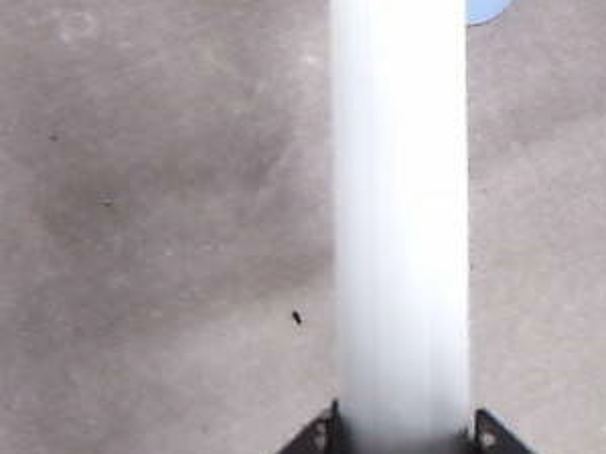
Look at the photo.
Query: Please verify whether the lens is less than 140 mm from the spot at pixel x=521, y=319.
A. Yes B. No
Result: B
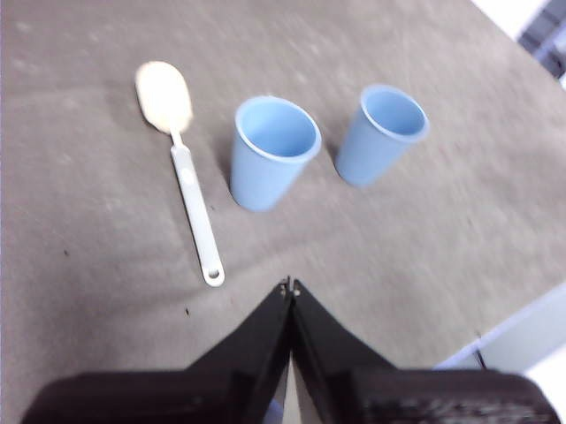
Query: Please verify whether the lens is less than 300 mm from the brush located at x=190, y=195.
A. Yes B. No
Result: B
